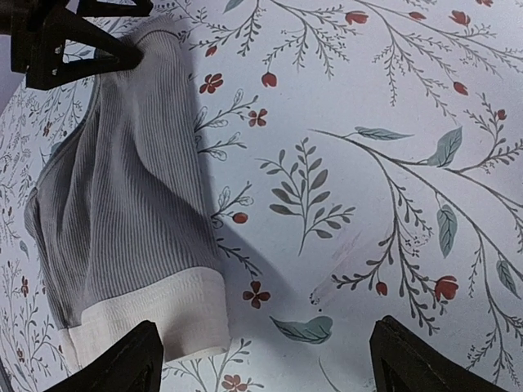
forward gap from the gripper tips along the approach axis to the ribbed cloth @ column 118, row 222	48 millimeters
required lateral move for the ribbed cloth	Left
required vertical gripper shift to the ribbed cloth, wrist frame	Up by 19 millimeters
